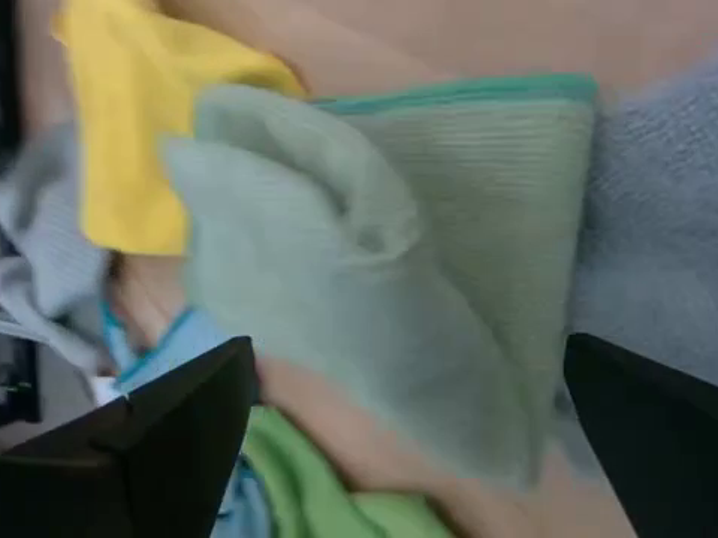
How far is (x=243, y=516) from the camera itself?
1.009ft

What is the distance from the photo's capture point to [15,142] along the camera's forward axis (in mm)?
564

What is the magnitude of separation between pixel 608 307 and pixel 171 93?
0.225 meters

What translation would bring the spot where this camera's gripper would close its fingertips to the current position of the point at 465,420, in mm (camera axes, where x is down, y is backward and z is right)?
(23, -25, 18)

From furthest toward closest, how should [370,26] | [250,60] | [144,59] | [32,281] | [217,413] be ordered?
[32,281] → [144,59] → [250,60] → [370,26] → [217,413]

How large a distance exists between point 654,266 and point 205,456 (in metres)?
0.120

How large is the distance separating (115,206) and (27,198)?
22.6 cm

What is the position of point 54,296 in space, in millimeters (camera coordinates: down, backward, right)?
(26, -445, -281)

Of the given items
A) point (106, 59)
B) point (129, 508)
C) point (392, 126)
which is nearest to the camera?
point (129, 508)

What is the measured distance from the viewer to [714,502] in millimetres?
66

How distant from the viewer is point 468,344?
0.129 metres

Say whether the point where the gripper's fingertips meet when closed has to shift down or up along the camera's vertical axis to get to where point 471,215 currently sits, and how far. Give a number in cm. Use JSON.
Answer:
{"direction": "up", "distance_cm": 3.5}

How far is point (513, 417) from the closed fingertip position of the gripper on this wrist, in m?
0.048

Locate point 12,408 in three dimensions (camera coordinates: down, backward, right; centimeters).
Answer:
(22.4, -76.7, -55.4)

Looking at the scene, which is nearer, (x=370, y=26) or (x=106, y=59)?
(x=370, y=26)

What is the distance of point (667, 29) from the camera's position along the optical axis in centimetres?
12.2

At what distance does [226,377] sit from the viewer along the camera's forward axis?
8.8 cm

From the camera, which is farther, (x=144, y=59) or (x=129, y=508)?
(x=144, y=59)

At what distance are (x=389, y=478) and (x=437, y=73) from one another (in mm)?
177

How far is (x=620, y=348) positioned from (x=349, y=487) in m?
0.190

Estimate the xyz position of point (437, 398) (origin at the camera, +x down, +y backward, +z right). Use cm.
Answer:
(3.5, -13.2, 2.2)

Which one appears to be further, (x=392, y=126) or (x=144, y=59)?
(x=144, y=59)

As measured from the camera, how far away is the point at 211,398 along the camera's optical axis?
8.2 centimetres

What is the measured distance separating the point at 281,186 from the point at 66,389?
0.663 meters

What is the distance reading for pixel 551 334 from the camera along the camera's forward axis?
0.440 feet

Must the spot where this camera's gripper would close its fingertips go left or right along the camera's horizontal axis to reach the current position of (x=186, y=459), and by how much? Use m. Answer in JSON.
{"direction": "left", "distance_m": 0.038}

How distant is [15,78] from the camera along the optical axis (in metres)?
0.531
